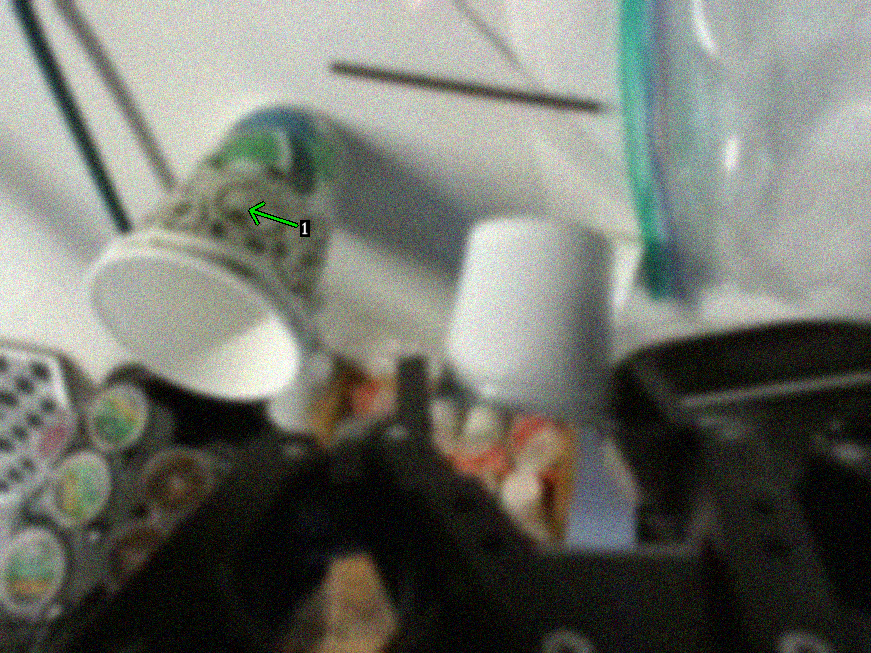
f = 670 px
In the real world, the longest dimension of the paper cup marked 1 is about 12.0 cm.
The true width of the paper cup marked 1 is 7.9 cm.
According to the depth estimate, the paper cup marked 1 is 26.0 cm from the camera.
